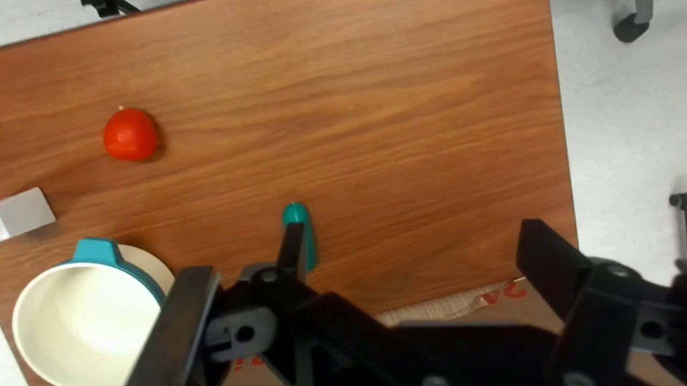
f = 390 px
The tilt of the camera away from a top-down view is 12°.
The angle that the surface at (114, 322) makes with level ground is 2°.
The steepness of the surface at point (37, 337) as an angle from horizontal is 78°.
